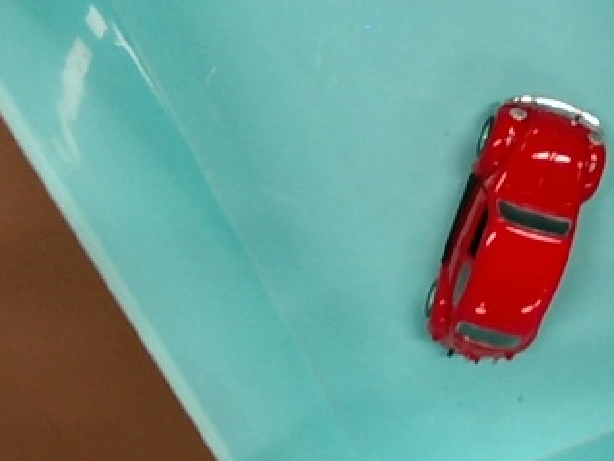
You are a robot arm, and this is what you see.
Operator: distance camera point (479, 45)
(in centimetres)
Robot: Somewhere near 28.7 cm.
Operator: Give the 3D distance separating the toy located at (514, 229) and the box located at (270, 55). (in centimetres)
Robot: Straight line: 11.3 cm.
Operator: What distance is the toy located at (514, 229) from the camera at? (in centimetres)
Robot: That's 27.0 cm.
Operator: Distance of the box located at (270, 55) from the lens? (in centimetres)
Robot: Maybe 29.5 cm.
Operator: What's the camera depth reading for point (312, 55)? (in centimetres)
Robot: That's 29.3 cm.
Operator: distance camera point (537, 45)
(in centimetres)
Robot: About 28.5 cm from the camera.
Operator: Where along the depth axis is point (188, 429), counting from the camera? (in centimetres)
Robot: That's 34.5 cm.
